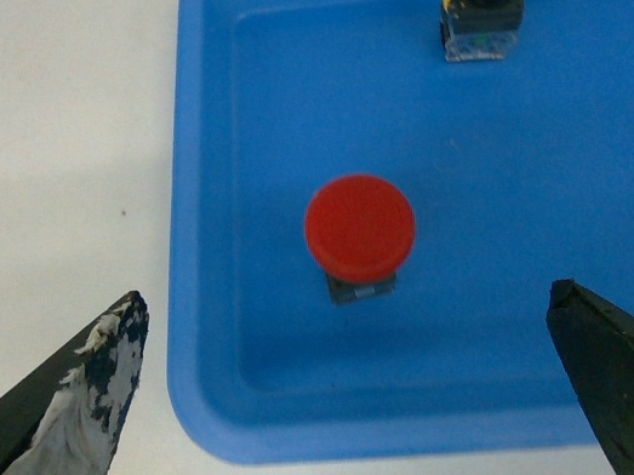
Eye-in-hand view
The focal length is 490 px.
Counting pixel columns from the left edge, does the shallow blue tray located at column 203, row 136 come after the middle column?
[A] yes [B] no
B
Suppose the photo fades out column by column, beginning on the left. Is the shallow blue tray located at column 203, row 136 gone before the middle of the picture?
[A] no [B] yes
B
